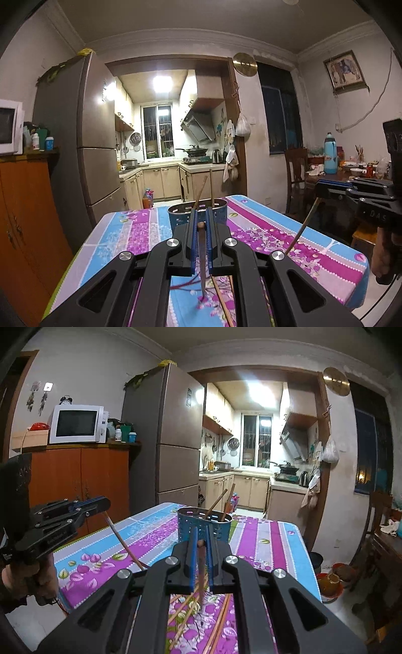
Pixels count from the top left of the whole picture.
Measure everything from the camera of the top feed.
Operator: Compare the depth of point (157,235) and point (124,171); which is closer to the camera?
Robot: point (157,235)
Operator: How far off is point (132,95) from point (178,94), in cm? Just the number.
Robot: 103
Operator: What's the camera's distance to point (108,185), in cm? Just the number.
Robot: 101
